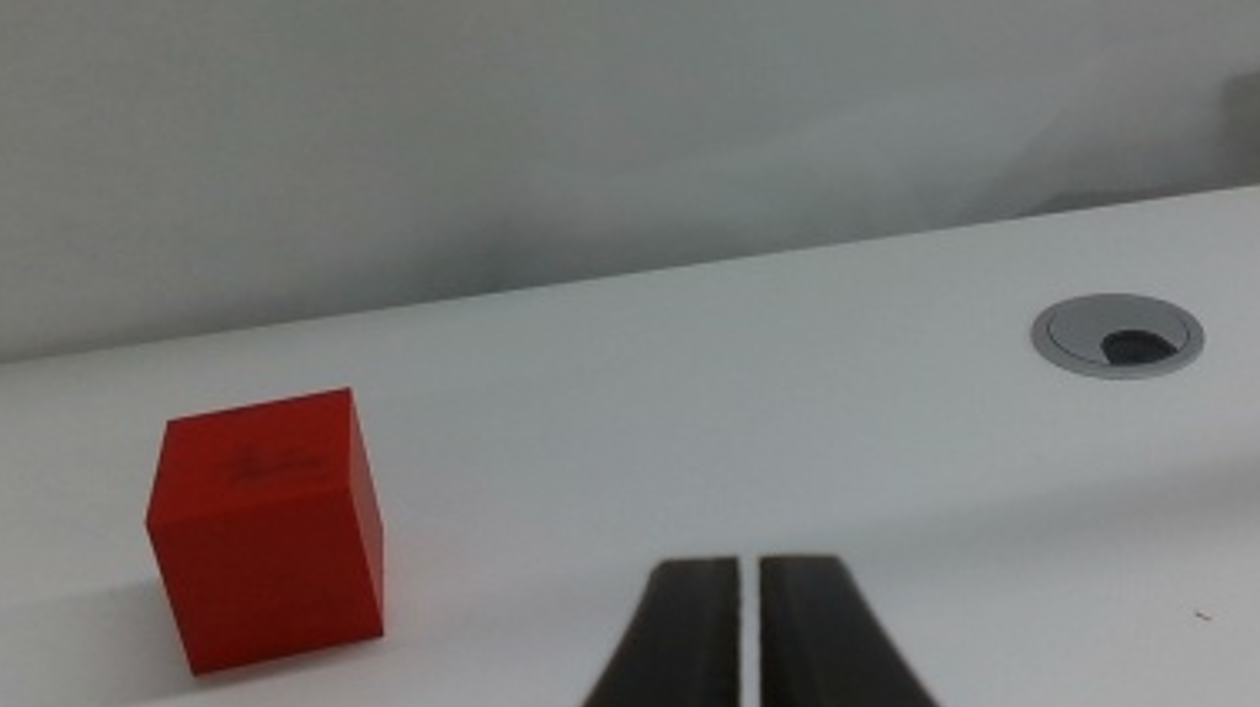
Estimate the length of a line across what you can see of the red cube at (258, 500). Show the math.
Actual size ≈ 6.6 cm
Edges: (239, 409), (290, 650)
Size in pixels = √((290 − 239)² + (650 − 409)²) = 246 px
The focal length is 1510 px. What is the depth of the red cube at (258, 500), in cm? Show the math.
Distance from the camera = focal length × actual size ÷ size in pixels = 1510 × 6.6 ÷ 246 = 40.5 cm
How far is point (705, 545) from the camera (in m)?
0.429
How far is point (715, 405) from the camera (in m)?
0.495
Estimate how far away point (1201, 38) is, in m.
0.629
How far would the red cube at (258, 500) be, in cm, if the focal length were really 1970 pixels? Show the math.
Distance from the camera = focal length × actual size ÷ size in pixels = 1970 × 6.6 ÷ 246 = 52.9 cm
